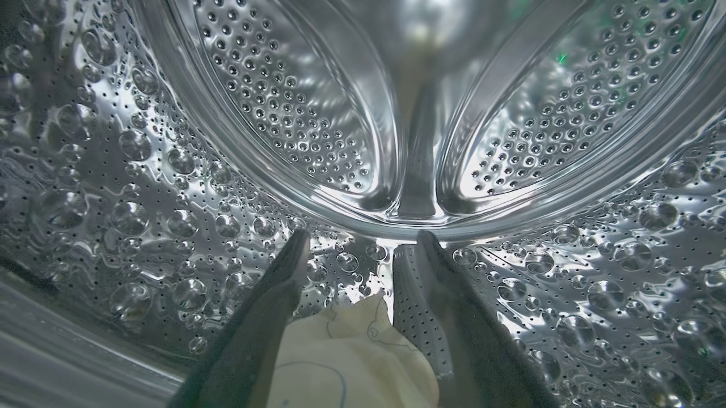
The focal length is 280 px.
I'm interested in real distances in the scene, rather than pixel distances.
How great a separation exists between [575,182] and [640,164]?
50mm

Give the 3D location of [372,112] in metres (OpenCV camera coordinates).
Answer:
(0.010, -0.082, 0.270)

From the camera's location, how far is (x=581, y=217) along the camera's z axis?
0.256 meters

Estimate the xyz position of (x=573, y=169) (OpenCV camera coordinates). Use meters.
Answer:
(0.208, -0.027, 0.268)

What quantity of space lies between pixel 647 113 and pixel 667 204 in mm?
84

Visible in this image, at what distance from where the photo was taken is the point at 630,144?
239mm

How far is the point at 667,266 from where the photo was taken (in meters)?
0.182

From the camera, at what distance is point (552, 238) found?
0.868ft

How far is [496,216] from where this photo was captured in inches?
12.04

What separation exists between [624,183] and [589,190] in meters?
0.027

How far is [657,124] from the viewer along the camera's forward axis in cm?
22.5

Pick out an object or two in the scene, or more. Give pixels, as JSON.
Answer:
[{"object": "perforated steel drum", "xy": [283, 114]}]

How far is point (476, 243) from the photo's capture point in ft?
1.026

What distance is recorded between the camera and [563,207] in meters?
0.273
